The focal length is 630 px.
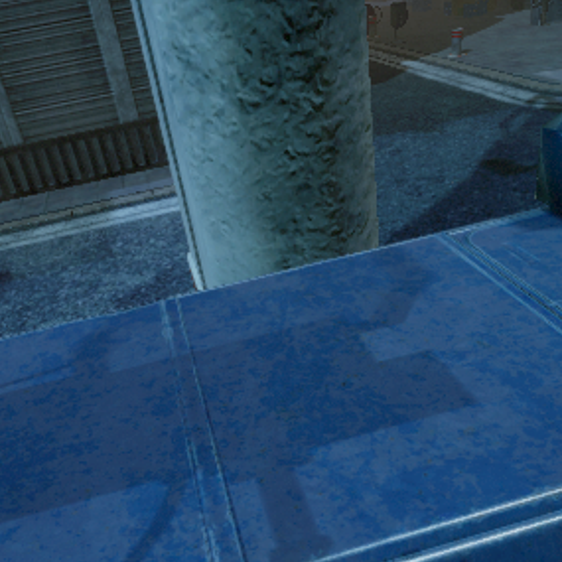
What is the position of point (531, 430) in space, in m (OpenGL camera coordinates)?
(0.52, -0.32, -1.28)

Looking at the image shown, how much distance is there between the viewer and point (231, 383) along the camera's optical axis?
1587 millimetres

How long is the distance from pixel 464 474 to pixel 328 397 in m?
0.39

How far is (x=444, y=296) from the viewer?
1835 mm

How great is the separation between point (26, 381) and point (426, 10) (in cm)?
2563

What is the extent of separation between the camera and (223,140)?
96.2 inches

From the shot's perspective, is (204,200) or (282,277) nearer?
(282,277)

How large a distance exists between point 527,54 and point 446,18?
7864 millimetres

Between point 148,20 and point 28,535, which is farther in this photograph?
point 148,20

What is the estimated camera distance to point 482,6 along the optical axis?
70.5ft

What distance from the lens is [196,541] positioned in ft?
3.70

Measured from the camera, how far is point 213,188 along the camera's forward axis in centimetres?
255

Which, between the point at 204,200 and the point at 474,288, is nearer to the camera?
the point at 474,288

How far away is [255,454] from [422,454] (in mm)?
355

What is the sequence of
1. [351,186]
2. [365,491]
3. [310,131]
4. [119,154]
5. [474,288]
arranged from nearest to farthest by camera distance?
[365,491], [474,288], [310,131], [351,186], [119,154]

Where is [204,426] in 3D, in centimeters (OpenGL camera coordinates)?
(-18, -35, -144)

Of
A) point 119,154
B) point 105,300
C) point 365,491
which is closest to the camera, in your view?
point 365,491

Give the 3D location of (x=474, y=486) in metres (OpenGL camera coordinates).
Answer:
(0.37, -0.40, -1.16)

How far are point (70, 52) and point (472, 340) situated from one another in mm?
10059

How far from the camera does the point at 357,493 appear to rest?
1.18 m

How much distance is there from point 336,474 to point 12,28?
1043 centimetres

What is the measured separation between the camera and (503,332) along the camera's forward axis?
5.34 ft

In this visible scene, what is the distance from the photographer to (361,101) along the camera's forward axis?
8.49 feet
